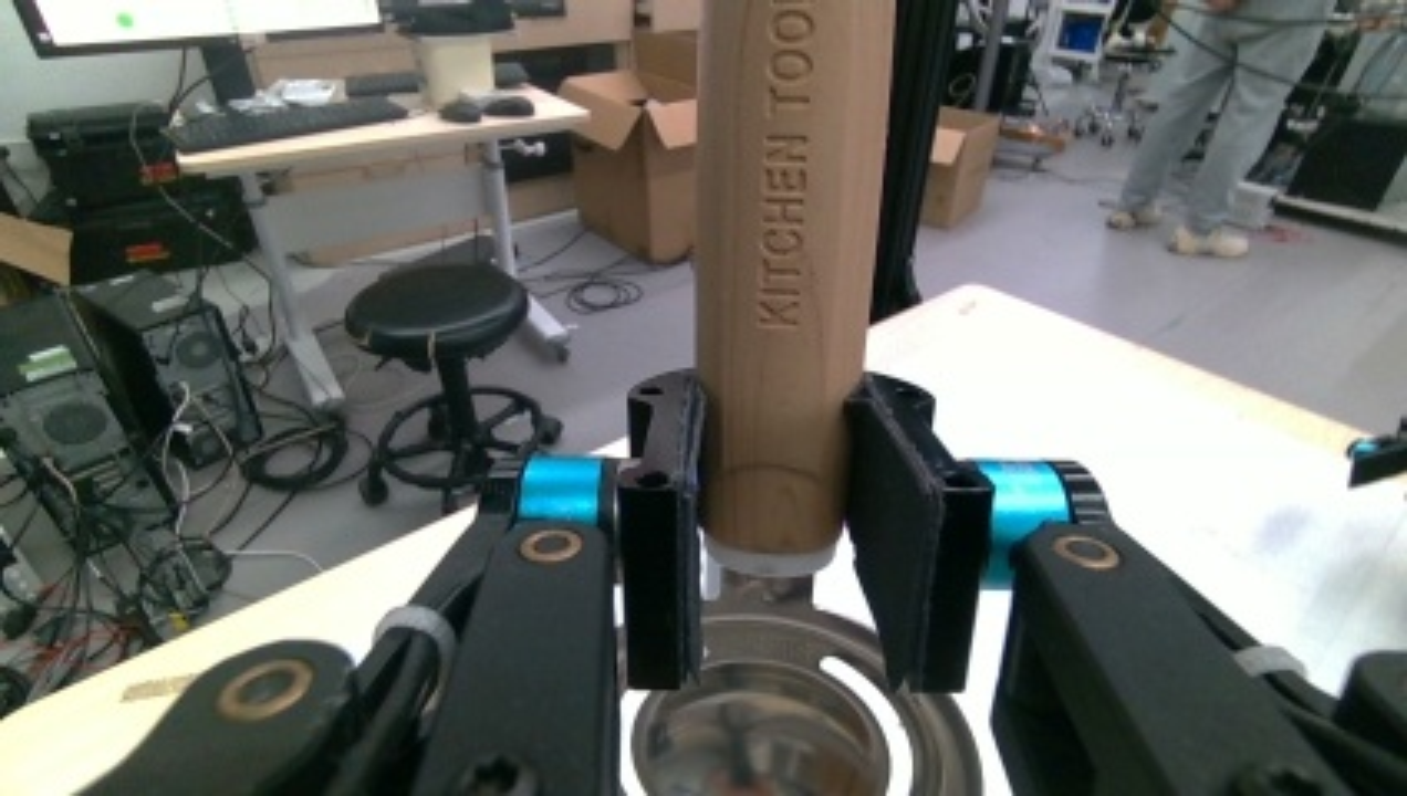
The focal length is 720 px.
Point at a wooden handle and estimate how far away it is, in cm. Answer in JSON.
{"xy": [794, 61], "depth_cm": 8.4}
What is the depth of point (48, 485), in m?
1.208
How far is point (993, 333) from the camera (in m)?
0.802
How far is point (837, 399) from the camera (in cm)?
9.7
